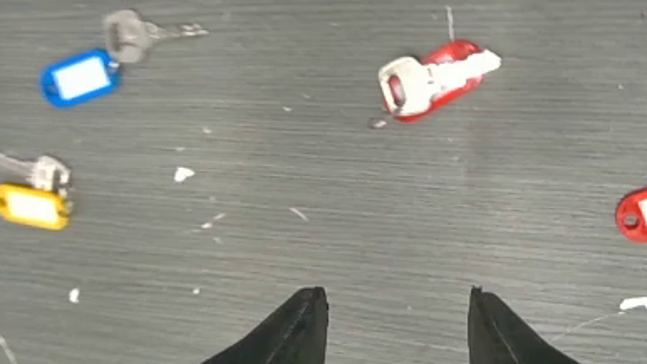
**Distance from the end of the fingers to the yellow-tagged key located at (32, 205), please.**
28.4 centimetres.

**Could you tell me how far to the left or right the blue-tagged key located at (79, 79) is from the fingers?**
Left: 16.1 centimetres.

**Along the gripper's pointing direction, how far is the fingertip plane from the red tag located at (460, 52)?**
15.4 centimetres.

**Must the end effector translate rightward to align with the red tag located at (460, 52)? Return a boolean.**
True

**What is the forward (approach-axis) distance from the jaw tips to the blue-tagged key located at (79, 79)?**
18.3 centimetres.

